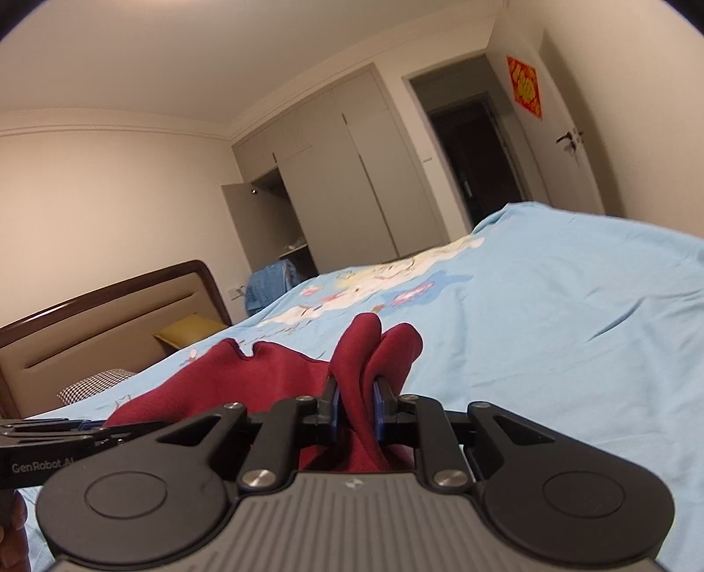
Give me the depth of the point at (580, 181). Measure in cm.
around 167.3 cm

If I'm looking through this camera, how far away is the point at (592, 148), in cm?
around 179.0 cm

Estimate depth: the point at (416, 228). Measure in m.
around 2.792 m

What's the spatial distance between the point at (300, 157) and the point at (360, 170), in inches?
around 25.4 in

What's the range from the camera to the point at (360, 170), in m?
around 2.799 m

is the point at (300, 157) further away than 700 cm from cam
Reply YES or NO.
NO

